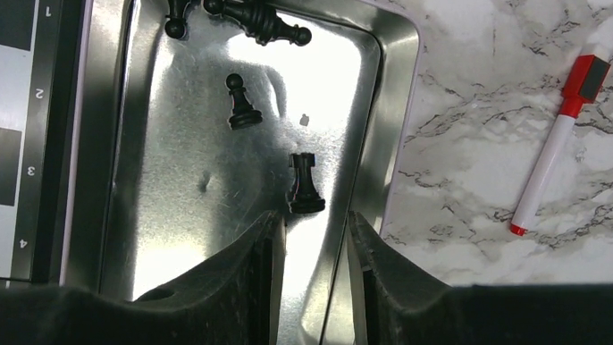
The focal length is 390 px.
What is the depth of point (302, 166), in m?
0.19
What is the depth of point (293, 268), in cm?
20.1
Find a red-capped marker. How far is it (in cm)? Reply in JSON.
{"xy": [559, 141], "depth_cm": 21.3}
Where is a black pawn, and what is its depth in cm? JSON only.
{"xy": [240, 106], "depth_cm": 17.3}
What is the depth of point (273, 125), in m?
0.19
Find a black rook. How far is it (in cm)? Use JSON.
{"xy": [305, 185], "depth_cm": 18.6}
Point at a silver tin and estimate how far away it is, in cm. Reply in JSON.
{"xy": [390, 88], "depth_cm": 18.4}
